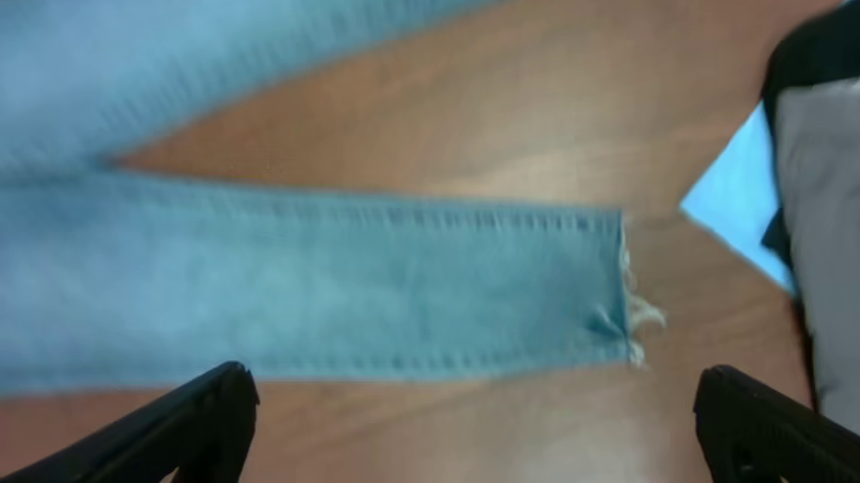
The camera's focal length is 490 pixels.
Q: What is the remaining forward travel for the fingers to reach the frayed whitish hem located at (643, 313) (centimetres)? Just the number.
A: 27.2
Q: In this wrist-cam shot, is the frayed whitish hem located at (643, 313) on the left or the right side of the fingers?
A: right
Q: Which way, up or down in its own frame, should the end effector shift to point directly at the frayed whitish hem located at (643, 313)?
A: down
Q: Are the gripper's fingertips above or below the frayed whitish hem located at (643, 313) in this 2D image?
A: below
